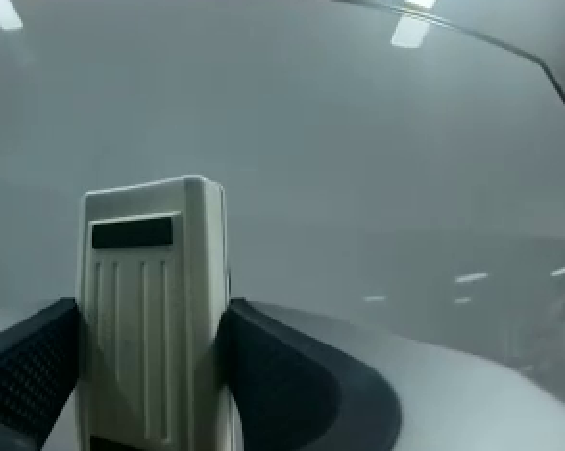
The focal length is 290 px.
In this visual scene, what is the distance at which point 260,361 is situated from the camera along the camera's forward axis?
0.086 meters

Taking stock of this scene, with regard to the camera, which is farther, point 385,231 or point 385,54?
point 385,54

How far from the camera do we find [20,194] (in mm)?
161

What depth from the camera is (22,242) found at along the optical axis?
0.504 feet

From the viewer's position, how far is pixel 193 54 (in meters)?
0.246

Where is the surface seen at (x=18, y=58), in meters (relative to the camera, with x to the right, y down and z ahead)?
(-0.277, -0.176, 0.188)

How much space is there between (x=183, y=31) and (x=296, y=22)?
0.450ft

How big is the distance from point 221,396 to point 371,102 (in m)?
0.275

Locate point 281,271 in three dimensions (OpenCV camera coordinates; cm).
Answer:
(0.0, 3.1, 20.6)

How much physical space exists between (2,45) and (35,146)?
0.623ft

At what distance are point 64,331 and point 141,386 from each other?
31 mm

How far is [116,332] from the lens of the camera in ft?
0.278

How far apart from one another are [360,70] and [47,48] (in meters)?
0.350

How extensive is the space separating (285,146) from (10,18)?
15.92 inches

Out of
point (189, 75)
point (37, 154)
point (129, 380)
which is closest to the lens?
point (129, 380)

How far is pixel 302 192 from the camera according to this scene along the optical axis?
228 millimetres

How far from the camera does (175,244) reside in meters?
0.087

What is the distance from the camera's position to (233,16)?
28.1 centimetres

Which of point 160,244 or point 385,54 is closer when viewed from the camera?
point 160,244

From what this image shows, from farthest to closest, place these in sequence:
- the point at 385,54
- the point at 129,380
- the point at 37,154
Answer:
the point at 385,54
the point at 37,154
the point at 129,380

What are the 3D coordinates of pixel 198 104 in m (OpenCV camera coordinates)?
(-0.067, -0.103, 0.228)

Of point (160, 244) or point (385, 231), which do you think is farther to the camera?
point (385, 231)

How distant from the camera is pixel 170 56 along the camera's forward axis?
0.781 feet
